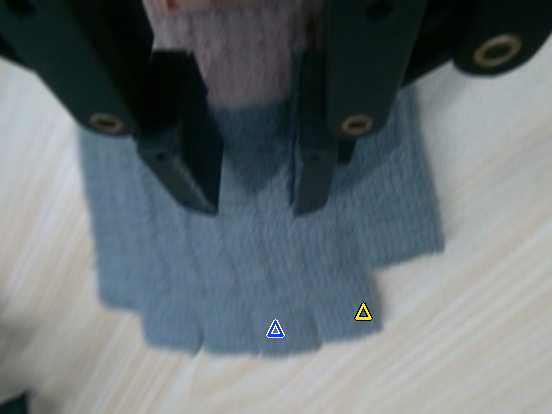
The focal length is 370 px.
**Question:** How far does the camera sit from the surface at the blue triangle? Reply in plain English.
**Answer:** The surface at the blue triangle sits about 15.7 centimeters away.

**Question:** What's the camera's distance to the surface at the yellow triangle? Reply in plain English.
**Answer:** Close to 14.4 centimeters.

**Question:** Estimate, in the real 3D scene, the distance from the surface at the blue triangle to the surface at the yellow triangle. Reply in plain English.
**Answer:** Just about 3.8 centimeters.

